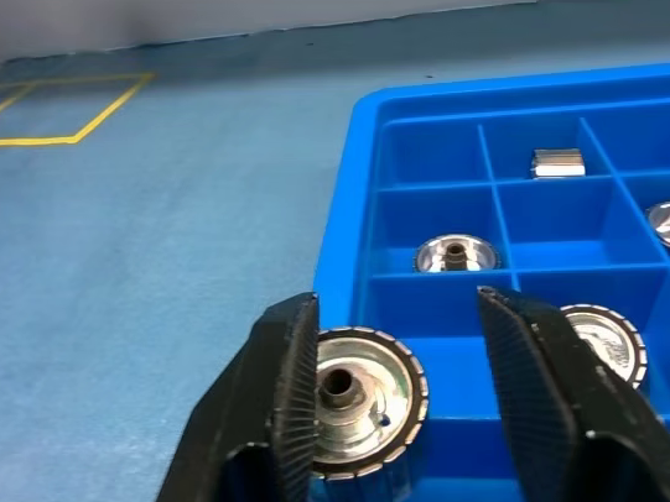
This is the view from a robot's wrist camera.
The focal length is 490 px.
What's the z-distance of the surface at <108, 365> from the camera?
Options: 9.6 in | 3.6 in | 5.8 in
9.6 in
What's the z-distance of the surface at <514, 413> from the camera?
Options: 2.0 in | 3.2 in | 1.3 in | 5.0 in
3.2 in
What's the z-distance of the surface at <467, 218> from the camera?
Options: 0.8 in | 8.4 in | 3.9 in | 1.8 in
8.4 in
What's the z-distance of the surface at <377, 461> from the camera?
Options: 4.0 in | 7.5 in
4.0 in
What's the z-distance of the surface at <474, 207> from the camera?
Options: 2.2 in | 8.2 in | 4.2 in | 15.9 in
8.2 in
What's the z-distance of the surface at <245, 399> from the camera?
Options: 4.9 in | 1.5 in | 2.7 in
2.7 in
